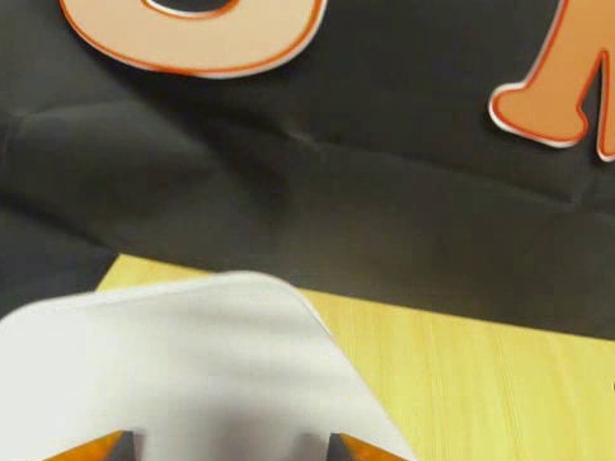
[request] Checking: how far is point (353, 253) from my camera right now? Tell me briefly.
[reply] Point (353, 253) has a depth from the camera of 572 mm.
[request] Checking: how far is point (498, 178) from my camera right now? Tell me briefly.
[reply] Point (498, 178) has a depth from the camera of 433 mm.
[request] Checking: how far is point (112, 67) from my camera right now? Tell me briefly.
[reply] Point (112, 67) has a depth from the camera of 378 mm.
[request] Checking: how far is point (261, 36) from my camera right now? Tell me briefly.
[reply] Point (261, 36) has a depth from the camera of 342 mm.
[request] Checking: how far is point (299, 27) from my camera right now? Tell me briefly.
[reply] Point (299, 27) has a depth from the camera of 331 mm.
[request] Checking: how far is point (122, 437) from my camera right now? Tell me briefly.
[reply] Point (122, 437) has a depth from the camera of 133 mm.
